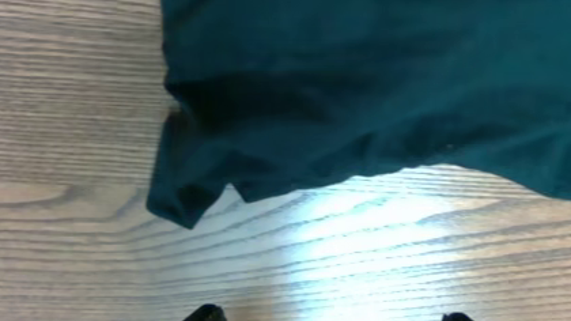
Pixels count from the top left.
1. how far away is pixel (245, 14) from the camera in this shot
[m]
0.220 metres
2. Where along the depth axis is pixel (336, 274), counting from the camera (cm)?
28.2 centimetres
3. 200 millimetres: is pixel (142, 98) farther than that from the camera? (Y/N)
Y
